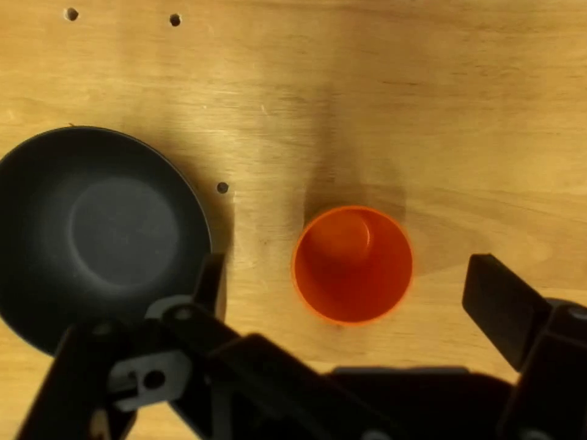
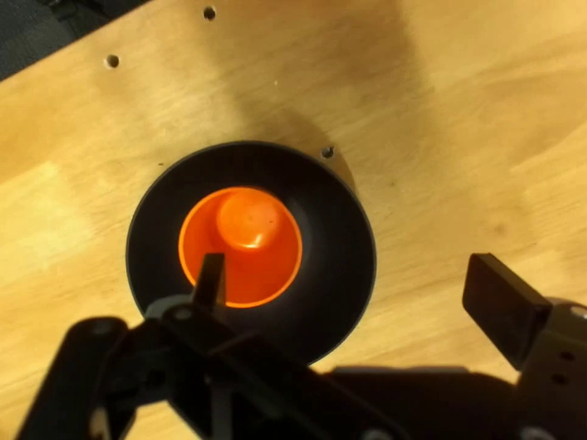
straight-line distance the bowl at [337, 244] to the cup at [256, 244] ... 64 mm.
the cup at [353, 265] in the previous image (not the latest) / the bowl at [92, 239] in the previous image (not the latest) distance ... 214 mm.
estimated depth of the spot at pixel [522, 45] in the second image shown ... 331 mm.
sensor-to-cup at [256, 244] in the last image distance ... 358 mm.
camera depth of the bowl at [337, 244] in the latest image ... 341 mm.
